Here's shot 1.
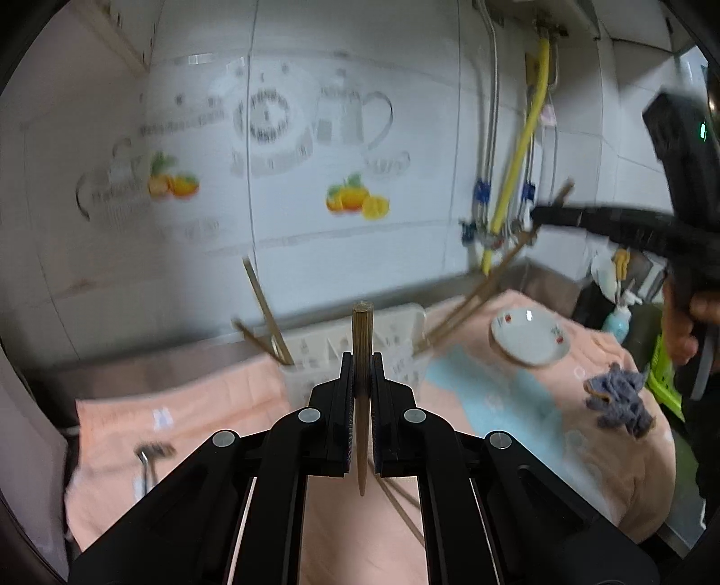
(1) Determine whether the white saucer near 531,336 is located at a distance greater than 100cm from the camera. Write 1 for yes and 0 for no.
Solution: 0
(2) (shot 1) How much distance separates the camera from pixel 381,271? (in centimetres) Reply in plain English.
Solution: Close to 44.3cm.
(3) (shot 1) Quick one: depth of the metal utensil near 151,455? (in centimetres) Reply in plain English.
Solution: Close to 22.8cm.
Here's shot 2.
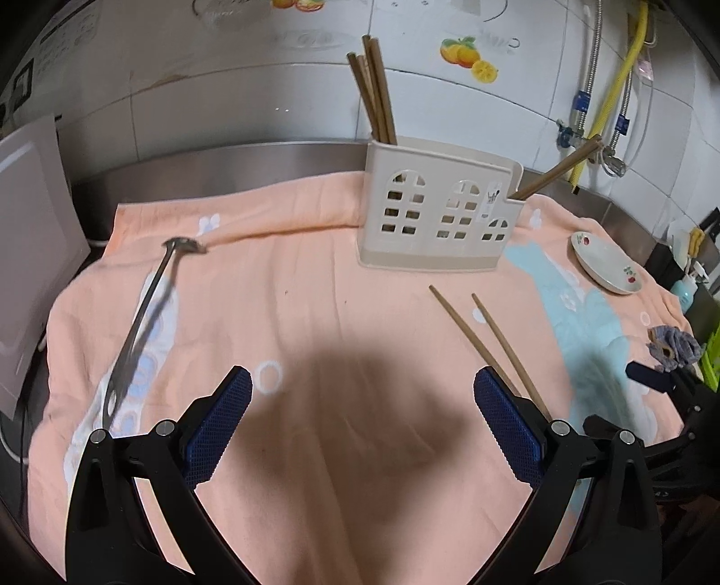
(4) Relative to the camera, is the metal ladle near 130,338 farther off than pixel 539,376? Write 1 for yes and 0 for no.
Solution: 0
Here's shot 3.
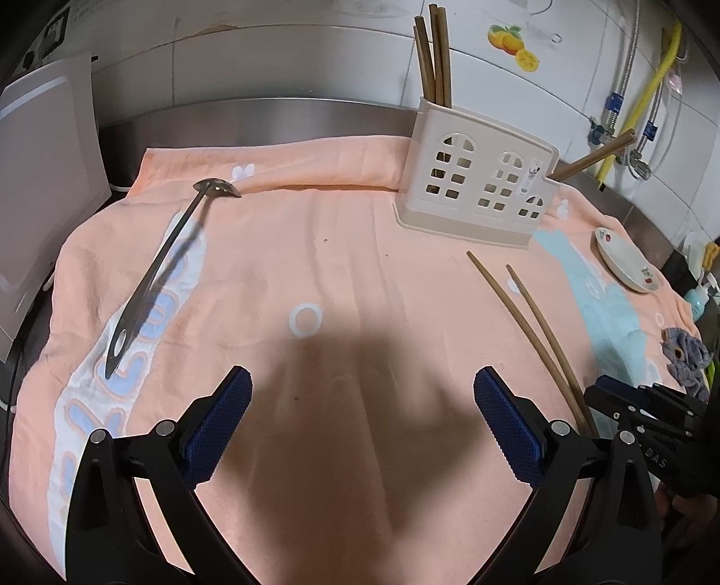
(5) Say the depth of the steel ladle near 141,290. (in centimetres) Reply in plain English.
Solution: Depth: 17.4cm.
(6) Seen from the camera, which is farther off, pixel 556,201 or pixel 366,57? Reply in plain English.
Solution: Pixel 556,201 is farther.
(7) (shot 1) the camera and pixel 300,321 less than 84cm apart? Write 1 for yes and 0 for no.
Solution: 1
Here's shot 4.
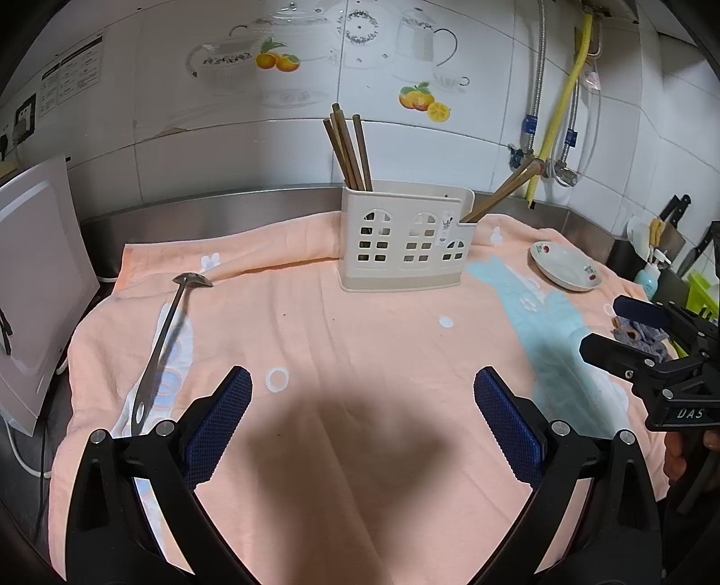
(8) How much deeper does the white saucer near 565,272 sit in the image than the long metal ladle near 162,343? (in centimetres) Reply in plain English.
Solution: By about 24.1cm.
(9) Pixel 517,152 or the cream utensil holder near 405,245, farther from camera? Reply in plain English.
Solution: That's pixel 517,152.
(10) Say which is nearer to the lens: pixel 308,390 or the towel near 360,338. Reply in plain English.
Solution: Pixel 308,390 is nearer.
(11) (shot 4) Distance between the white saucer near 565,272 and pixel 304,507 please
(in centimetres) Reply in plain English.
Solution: My estimate is 61.6cm.
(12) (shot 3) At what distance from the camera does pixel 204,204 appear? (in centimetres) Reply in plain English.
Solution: Its depth is about 25.2cm.
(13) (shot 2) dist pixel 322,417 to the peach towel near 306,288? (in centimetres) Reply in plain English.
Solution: The distance is about 13.6cm.
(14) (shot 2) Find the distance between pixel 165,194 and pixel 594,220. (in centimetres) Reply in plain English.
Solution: I'd say 80.2cm.
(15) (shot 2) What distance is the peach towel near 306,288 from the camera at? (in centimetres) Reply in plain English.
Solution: Somewhere near 27.8cm.
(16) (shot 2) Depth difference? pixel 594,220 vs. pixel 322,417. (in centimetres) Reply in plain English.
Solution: Pixel 594,220 sits 25.6cm further back.
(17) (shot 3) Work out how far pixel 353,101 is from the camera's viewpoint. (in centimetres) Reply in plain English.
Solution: About 28.9cm.
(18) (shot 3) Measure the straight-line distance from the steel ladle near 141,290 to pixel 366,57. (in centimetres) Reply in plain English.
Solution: About 36.2cm.
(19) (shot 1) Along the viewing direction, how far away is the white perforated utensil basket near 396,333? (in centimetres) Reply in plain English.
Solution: 37.6cm.
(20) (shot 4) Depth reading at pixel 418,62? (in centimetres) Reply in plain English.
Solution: I'd say 32.6cm.
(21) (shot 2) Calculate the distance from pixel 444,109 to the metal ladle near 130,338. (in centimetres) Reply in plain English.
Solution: Roughly 46.7cm.
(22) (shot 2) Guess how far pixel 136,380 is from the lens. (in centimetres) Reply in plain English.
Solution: It's about 17.4cm away.
